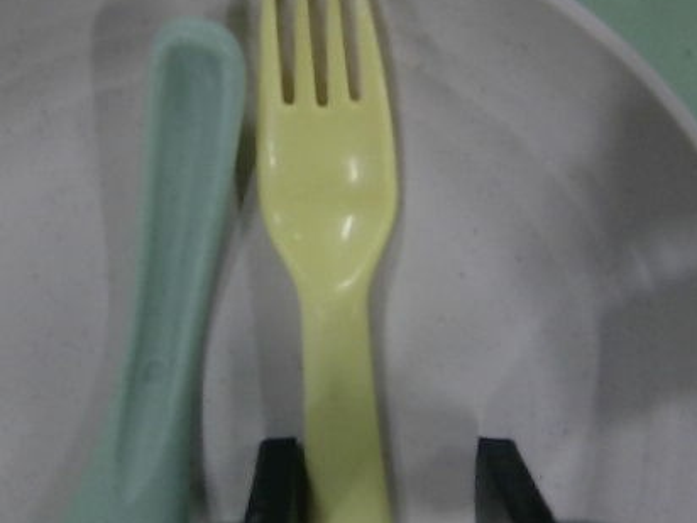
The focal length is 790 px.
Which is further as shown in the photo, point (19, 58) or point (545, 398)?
point (545, 398)

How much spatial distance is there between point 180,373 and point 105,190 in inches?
1.46

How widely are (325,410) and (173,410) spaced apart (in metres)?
0.029

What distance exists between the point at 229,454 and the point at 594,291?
0.078m

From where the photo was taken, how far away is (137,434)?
0.494 feet

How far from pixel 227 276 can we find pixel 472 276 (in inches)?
1.87

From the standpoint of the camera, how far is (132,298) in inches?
5.78

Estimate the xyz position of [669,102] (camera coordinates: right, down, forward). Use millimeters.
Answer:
(52, -26, 128)

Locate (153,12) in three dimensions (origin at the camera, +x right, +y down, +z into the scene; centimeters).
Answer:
(-3.5, -4.4, 13.7)

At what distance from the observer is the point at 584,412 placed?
0.161 m

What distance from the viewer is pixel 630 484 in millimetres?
164

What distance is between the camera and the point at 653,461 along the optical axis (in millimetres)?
163

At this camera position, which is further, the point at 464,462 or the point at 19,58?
the point at 464,462

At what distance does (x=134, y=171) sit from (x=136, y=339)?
0.031m

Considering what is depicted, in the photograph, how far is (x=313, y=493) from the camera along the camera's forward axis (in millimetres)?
155

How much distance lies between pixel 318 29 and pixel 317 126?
0.017 metres

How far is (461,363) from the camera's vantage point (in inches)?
6.18

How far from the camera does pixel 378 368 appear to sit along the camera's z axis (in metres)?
0.156

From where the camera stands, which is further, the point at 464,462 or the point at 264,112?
the point at 464,462

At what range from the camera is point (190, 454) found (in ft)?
0.509

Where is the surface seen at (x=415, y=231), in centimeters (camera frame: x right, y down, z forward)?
(1.3, -0.6, 15.1)
